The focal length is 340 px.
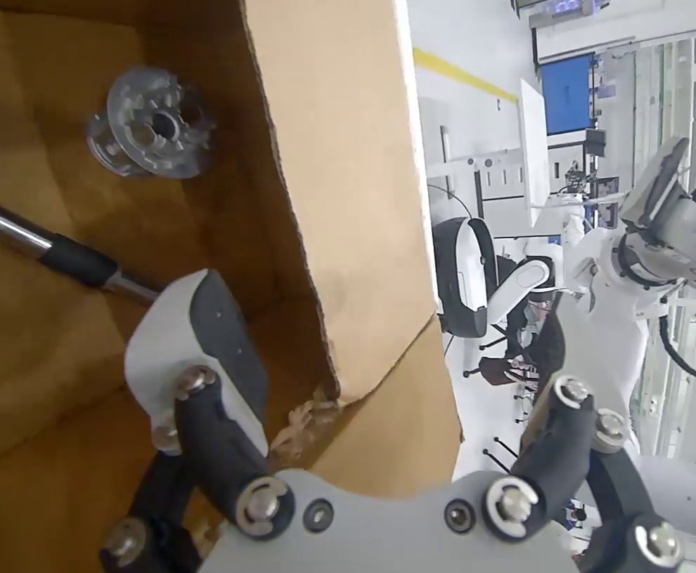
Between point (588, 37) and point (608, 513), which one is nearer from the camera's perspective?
point (608, 513)

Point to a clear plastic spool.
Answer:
(146, 129)

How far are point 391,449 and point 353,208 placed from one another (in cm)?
13.5

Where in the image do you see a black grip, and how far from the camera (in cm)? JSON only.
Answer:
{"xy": [78, 261], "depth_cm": 20.0}

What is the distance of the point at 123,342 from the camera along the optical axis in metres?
0.229

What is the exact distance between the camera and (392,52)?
0.178 m

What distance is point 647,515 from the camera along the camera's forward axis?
0.060m

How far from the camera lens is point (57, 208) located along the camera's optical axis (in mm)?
197

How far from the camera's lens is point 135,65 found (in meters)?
0.221

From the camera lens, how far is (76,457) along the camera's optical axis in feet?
0.544

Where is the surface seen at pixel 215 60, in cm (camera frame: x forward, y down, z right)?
(25.6, -17.1, -10.1)

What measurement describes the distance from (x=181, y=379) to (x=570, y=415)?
9.2 centimetres

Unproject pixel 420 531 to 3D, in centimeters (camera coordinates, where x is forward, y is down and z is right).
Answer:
(5.4, 4.1, 1.2)

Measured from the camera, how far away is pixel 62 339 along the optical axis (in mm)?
204

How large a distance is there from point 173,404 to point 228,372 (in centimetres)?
1.5

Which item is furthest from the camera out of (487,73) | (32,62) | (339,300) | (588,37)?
(588,37)

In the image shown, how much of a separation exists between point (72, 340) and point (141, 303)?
0.139 ft

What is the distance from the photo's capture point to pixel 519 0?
3.988 metres

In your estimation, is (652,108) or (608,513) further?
(652,108)
